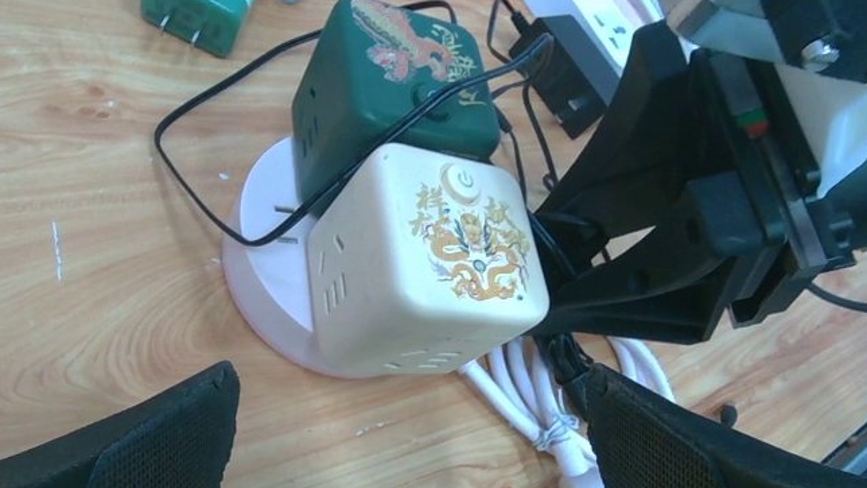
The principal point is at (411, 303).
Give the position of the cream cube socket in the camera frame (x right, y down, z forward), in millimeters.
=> (4, -8, 157)
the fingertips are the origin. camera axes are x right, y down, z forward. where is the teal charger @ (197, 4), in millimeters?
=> (-90, -145, 95)
